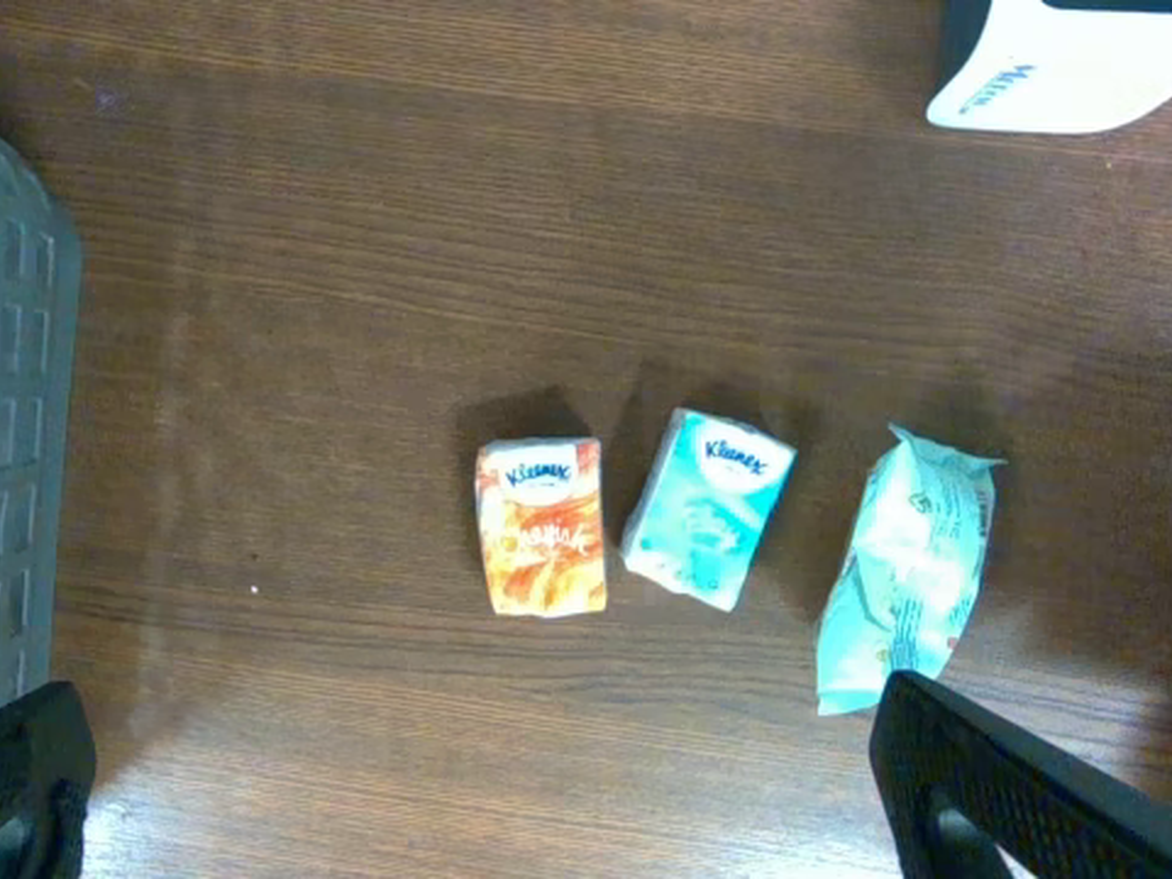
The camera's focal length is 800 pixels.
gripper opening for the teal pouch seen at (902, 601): 5.7 centimetres
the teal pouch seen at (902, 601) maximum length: 11.1 centimetres
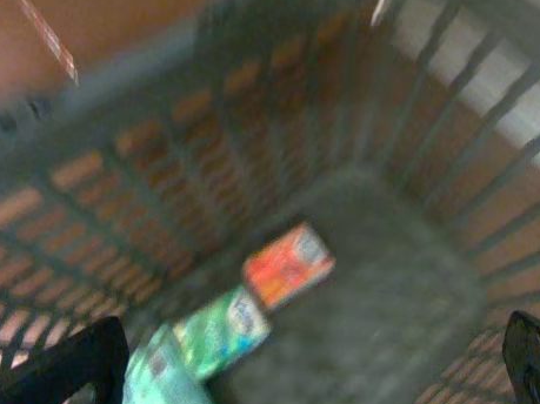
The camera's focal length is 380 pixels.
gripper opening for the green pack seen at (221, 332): 5.5 centimetres
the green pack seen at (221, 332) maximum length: 7.6 centimetres
